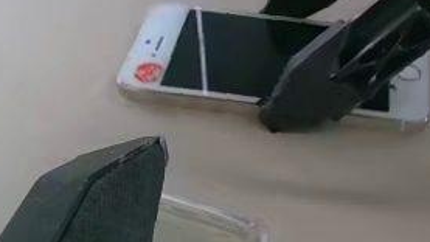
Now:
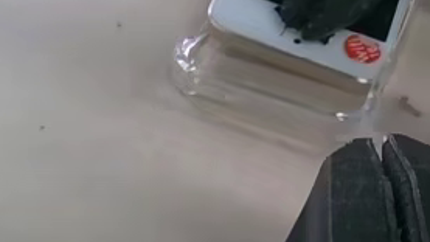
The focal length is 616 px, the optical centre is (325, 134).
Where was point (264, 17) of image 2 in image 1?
moved
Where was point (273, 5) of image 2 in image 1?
moved
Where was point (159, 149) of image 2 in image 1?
out of view
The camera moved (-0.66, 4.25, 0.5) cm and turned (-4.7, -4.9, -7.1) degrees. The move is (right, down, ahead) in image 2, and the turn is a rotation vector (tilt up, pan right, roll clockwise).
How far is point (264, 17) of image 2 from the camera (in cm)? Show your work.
Same point in image 1: it moved, so can't triangulate
Depth ~ 16.5 cm
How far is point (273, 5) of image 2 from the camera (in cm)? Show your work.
Same point in image 1: it moved, so can't triangulate
Depth ~ 16.7 cm
